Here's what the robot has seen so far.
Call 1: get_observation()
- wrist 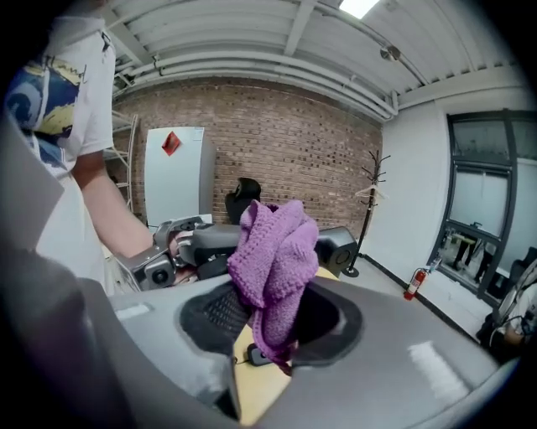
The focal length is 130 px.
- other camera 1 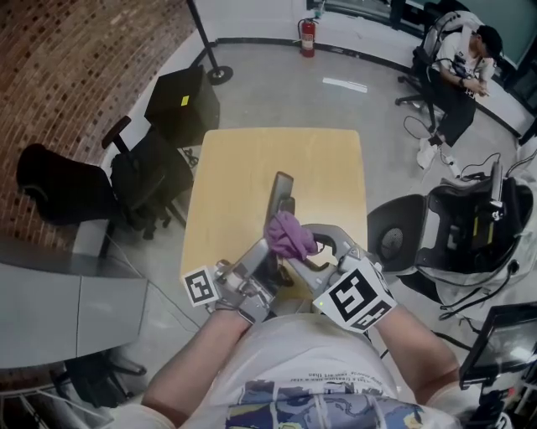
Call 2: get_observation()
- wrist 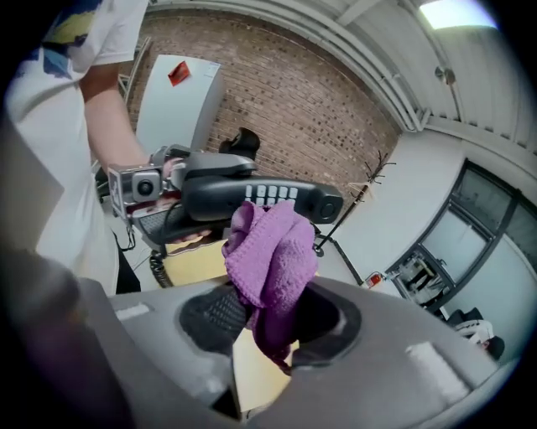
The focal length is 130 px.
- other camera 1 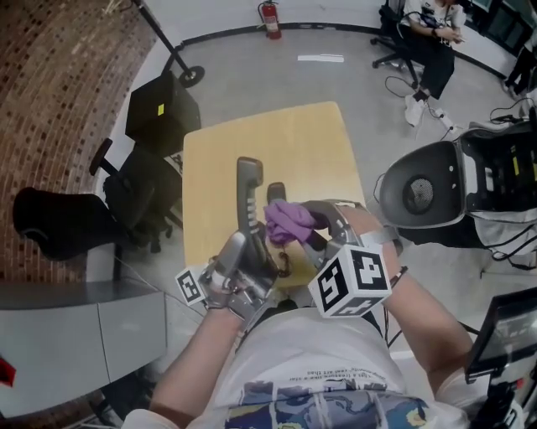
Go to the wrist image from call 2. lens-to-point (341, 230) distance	2.4m
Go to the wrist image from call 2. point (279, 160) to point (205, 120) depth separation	0.7m
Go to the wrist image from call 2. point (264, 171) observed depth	1.6m
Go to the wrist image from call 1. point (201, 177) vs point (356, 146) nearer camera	point (201, 177)
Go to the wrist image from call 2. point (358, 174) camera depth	1.8m
